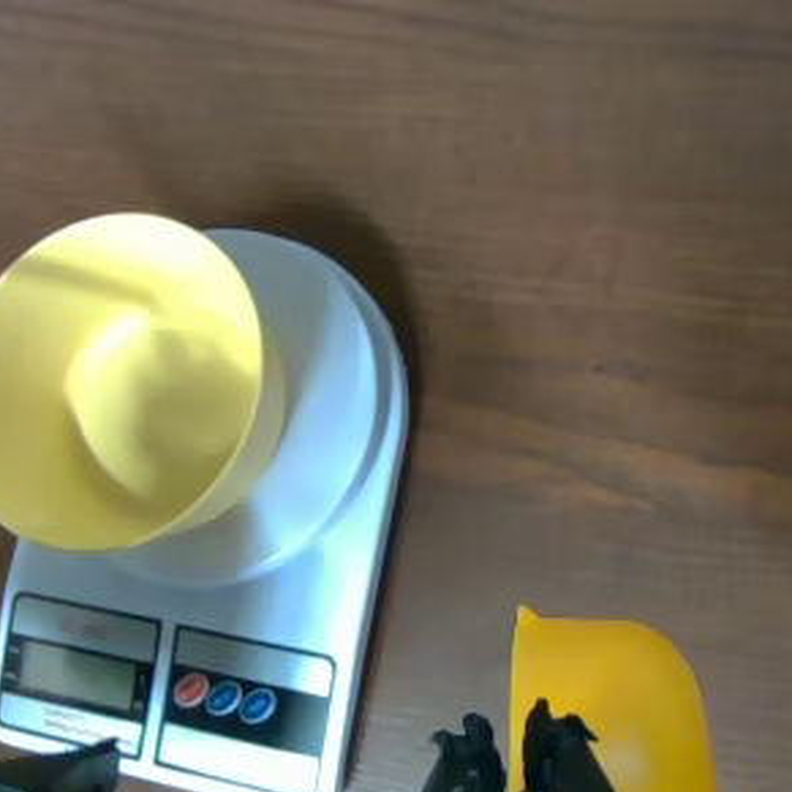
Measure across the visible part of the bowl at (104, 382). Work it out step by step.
Physical size ~ 11.4 cm
Edges: (51, 235), (165, 535)
Size in pixels = sqrt((165 - 51)**2 + (535 - 235)**2) = 321 px
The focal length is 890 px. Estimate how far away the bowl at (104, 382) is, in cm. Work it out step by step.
Distance = focal length * physical size / size in pixels = 890 * 11.4 / 321 = 31.6 cm
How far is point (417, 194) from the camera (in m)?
0.383
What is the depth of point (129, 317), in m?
0.342
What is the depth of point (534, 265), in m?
0.368
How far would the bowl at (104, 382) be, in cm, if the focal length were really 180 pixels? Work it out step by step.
Distance = focal length * physical size / size in pixels = 180 * 11.4 / 321 = 6.4 cm
